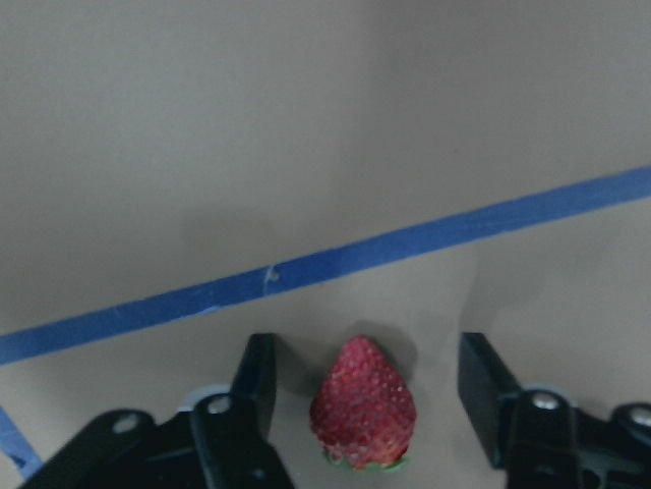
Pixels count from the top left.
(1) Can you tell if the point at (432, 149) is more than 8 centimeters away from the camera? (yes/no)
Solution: Yes.
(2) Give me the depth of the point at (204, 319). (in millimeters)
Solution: Somewhere near 141 millimeters.
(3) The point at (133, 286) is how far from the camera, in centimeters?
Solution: Depth: 13.4 centimeters.
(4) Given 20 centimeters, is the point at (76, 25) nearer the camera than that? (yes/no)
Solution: Yes.
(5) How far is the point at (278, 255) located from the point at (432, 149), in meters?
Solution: Roughly 0.051 meters.
